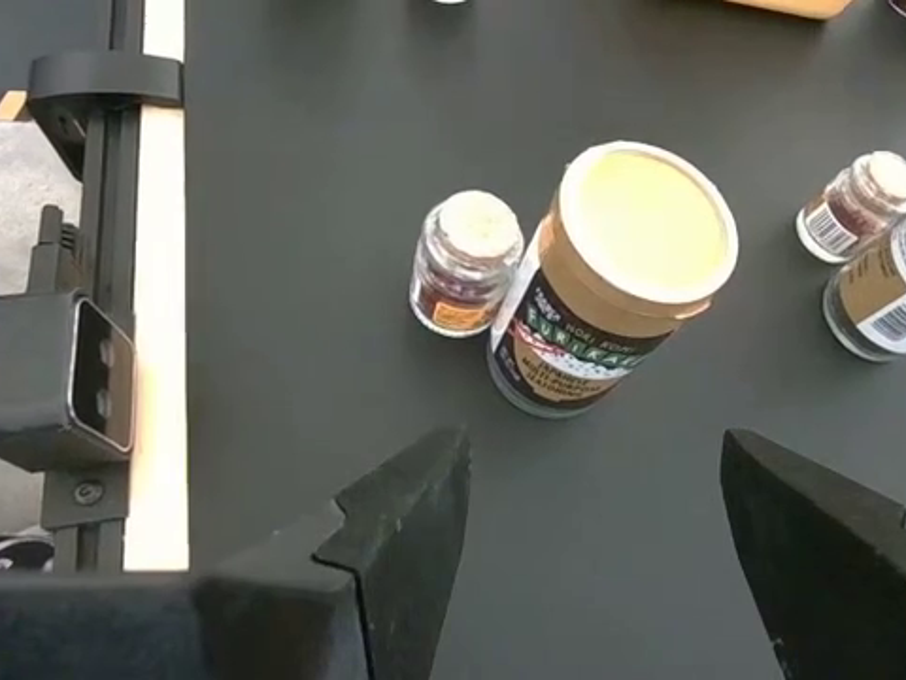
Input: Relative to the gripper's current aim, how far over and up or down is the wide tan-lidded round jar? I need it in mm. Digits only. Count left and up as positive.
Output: -11, 13
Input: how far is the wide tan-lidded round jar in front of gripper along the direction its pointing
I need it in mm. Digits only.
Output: 73
